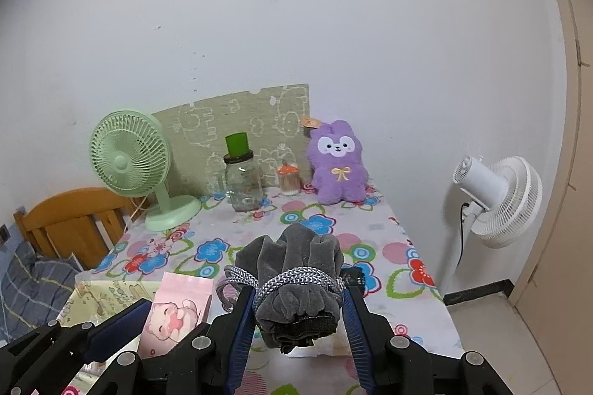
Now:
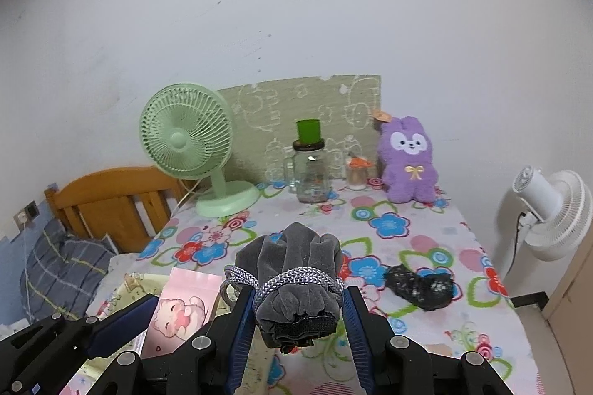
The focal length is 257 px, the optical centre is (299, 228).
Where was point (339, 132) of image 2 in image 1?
[271, 142]
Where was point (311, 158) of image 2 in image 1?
[241, 169]
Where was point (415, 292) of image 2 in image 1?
hidden
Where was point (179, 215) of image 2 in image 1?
[131, 230]
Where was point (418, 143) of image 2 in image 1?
[344, 145]
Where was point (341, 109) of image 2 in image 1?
[272, 120]
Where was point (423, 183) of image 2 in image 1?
[351, 183]
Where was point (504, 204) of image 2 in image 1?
[450, 197]
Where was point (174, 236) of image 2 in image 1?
[126, 250]
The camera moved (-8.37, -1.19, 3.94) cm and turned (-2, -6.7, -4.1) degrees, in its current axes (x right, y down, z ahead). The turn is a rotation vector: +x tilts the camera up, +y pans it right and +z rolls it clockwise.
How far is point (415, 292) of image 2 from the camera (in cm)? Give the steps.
Match in image 1: hidden, so can't triangulate
Depth by eye ≈ 32.1 cm
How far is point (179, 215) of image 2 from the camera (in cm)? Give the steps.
Match in image 1: (131, 230)
Lens distortion: too large to triangulate
Depth by eye ≈ 63.5 cm
